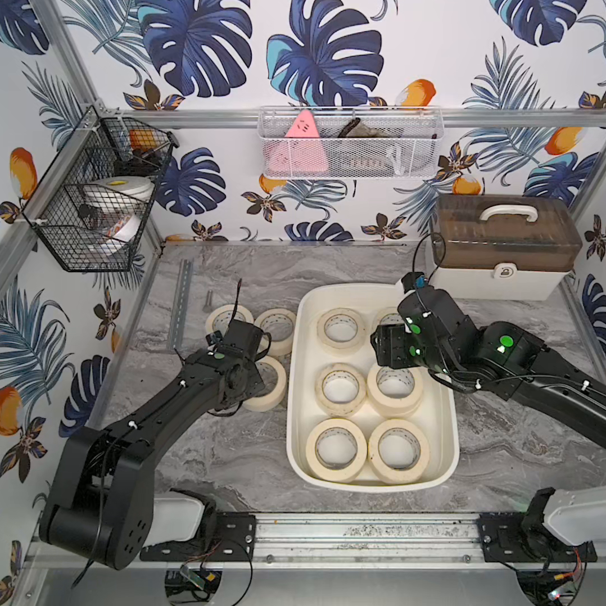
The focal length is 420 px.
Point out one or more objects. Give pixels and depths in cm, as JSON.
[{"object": "aluminium base rail", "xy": [315, 539], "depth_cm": 76.8}, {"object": "black wire basket", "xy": [92, 204], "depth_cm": 82.4}, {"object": "white object in basket", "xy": [111, 204], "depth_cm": 82.2}, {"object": "brown lidded storage box", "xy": [507, 247], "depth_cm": 97.0}, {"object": "pink triangular object", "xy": [302, 151], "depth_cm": 88.6}]
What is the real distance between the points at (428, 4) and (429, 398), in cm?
78.9
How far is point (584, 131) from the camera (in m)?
0.992
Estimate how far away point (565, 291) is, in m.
1.155
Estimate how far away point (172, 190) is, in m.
1.127
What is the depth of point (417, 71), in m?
0.887
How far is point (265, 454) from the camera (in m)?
0.860
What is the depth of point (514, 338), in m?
0.498
